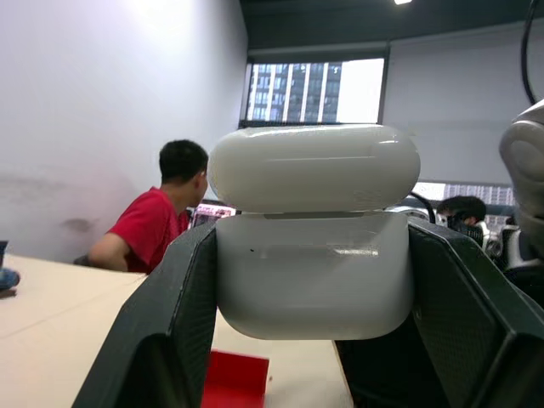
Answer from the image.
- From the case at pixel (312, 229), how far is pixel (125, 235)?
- Around 946 millimetres, point to point.
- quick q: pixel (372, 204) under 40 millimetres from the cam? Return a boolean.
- False
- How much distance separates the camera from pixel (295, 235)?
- About 85 millimetres.
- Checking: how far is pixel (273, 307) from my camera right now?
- Close to 82 millimetres.
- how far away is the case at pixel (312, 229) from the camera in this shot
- 85 millimetres or so.
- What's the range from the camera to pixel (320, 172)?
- The camera is 79 millimetres from pixel (320, 172).
